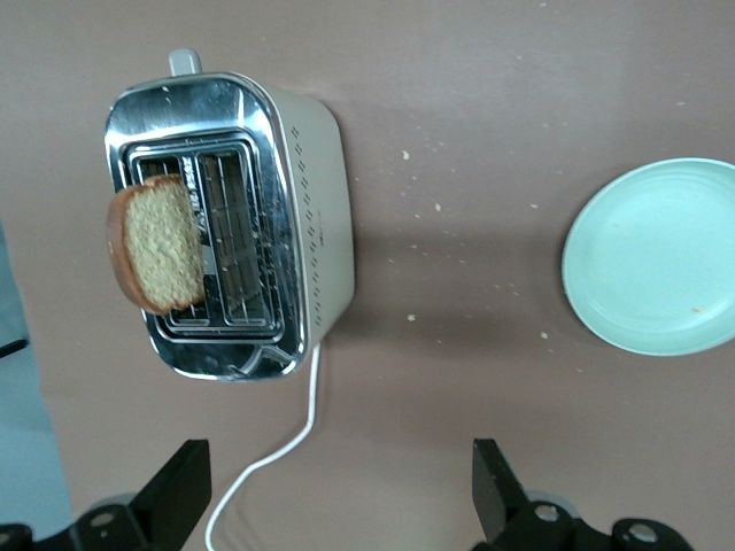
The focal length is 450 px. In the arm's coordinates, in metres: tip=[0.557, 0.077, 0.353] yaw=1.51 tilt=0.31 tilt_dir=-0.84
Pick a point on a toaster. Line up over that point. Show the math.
Toaster: pixel (254, 148)
Where the gripper would land: (431, 241)
Gap right in the picture ≈ -0.114 m
Gap up in the picture ≈ 0.105 m
Picture right, in the arm's axes = (cos(yaw), sin(yaw)) = (cos(1.51), sin(1.51)) = (0.061, 0.998)
Picture up, in the arm's axes = (-sin(yaw), cos(yaw)) = (-0.998, 0.061)
Move = gap right · picture right + gap up · picture up = -0.114 · (0.061, 0.998) + 0.105 · (-0.998, 0.061) = (-0.112, -0.107) m
New position = tip + move = (0.557, 0.077) + (-0.112, -0.107) = (0.445, -0.030) m
Distance to move = √((-0.112)² + (-0.107)²) = 0.155 m
Already lined up (within 0.02 m)? 0.155 ≥ 0.02, so no
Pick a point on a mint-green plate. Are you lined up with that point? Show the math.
Mint-green plate: pixel (649, 251)
Where the gripper would land: (431, 241)
Gap right in the picture ≈ 0.222 m
Gap up in the picture ≈ -0.004 m
Picture right, in the arm's axes = (cos(yaw), sin(yaw)) = (cos(1.51), sin(1.51)) = (0.061, 0.998)
Picture up, in the arm's axes = (-sin(yaw), cos(yaw)) = (-0.998, 0.061)
Move = gap right · picture right + gap up · picture up = 0.222 · (0.061, 0.998) + (-0.004) · (-0.998, 0.061) = (0.018, 0.221) m
New position = tip + move = (0.557, 0.077) + (0.018, 0.221) = (0.575, 0.298) m
Distance to move = √(0.018² + 0.221²) = 0.222 m
Lined up (within 0.02 m)? 0.222 ≥ 0.02, so no
